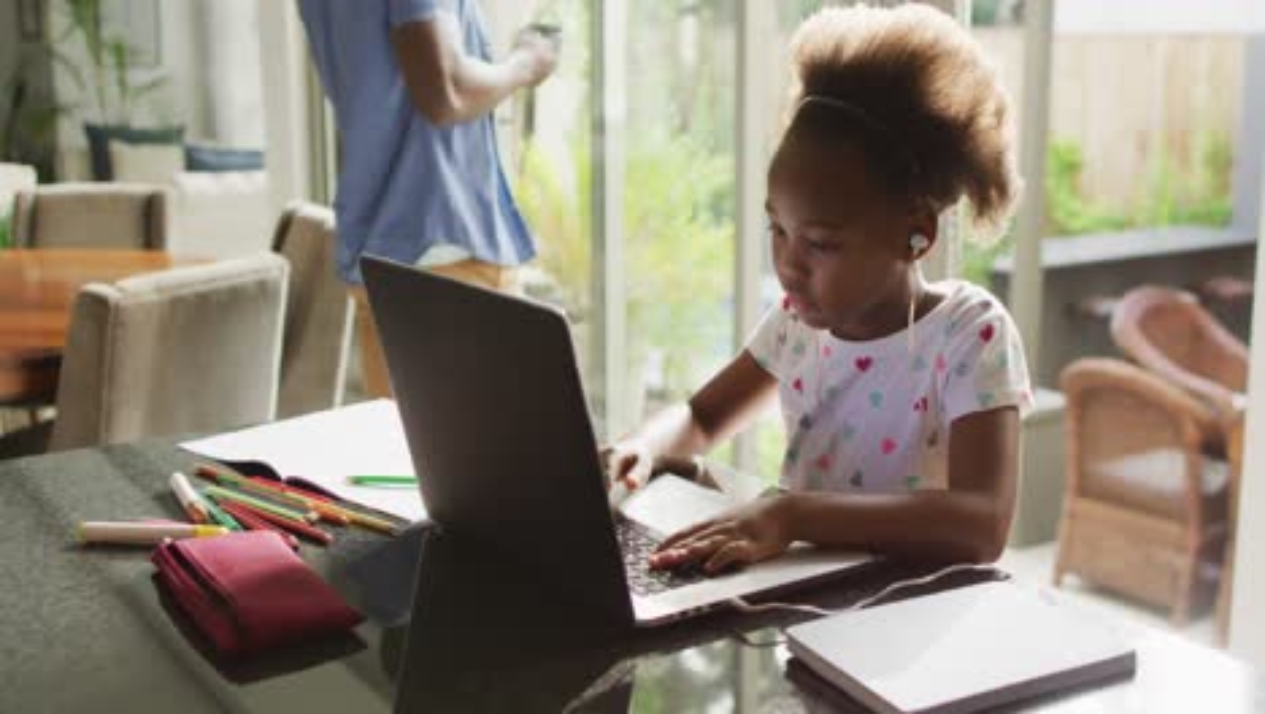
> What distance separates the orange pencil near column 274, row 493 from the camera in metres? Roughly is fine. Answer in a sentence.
The estimated depth of the orange pencil near column 274, row 493 from the camera is 1.9 m.
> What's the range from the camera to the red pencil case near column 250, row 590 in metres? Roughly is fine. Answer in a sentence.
The red pencil case near column 250, row 590 is at a depth of 1.7 m.
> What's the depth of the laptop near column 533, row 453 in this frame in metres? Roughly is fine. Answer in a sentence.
The laptop near column 533, row 453 lies at roughly 1.6 m from the camera.
